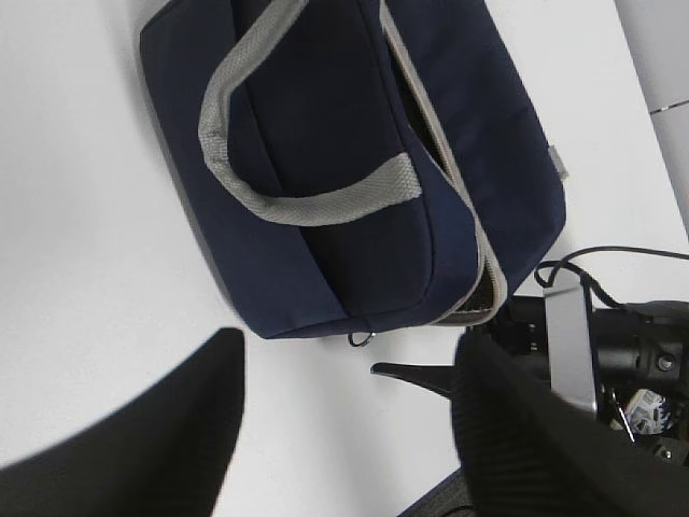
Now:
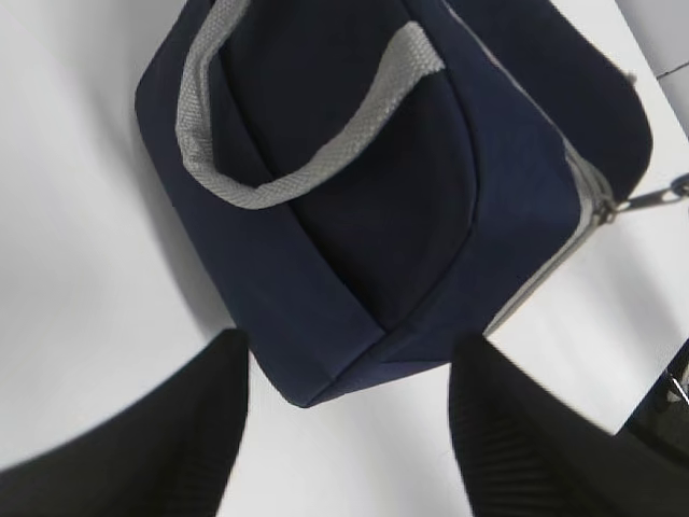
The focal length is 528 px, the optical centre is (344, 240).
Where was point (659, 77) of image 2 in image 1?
[652, 112]
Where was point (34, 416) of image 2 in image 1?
[18, 295]
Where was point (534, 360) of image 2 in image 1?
hidden
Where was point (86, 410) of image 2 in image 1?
[65, 301]
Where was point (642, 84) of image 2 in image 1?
[634, 116]
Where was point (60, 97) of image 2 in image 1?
[89, 17]
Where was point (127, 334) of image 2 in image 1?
[113, 242]
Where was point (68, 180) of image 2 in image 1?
[83, 93]
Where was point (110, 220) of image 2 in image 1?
[115, 137]
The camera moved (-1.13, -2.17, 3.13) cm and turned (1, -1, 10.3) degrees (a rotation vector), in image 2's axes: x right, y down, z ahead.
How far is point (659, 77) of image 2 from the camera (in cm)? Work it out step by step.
In image 1: (652, 112)
Lens distortion: small
Without the rotation = (652, 112) rotated by (-1, 1, -10.3) degrees = (636, 66)
Disparity in x = 636 - 659 = -23 px
Pixels from centre = 636 - 344 = 292 px
Depth = (focal length * move right - pixels from centre * move ahead) / disparity = (528 * (-1.13) - 292 * 3.13) / (-23) = (-596.64 - 913.96) / (-23) = -1510.6 / (-23) = 65.7 cm
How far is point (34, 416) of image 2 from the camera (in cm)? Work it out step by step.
In image 1: (18, 295)
Lens distortion: small
Without the rotation = (18, 295) rotated by (-1, 1, -10.3) degrees = (45, 360)
Disparity in y = 360 - 416 = -56 px
Pixels from centre = 360 - 240 = 120 px
Depth = (focal length * move down - pixels from centre * move ahead) / disparity = (528 * (-2.17) - 120 * 3.13) / (-56) = (-1145.76 - 375.6) / (-56) = -1521.36 / (-56) = 27.2 cm
